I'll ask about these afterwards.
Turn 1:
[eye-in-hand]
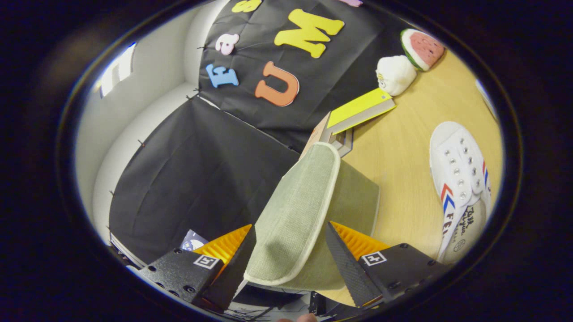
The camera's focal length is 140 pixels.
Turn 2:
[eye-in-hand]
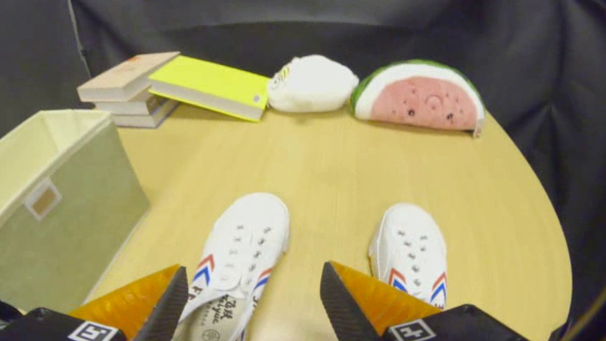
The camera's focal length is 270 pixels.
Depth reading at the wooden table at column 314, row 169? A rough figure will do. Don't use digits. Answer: forty-two centimetres
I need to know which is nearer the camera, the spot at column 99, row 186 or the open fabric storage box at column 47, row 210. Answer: the open fabric storage box at column 47, row 210
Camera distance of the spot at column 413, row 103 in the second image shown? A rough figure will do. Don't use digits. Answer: forty-eight centimetres
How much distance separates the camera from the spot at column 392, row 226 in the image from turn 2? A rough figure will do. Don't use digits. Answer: twenty-eight centimetres
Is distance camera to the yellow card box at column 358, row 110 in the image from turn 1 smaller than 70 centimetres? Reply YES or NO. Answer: YES
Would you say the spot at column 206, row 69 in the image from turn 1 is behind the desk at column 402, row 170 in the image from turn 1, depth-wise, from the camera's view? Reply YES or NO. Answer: YES
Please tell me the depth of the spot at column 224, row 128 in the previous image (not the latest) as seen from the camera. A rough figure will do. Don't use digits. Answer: one hundred fifteen centimetres
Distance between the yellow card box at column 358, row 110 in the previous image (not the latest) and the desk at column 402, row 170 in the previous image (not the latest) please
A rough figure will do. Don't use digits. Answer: thirty-one centimetres
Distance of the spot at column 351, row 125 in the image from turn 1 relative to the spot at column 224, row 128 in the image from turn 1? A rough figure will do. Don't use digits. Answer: one hundred eight centimetres
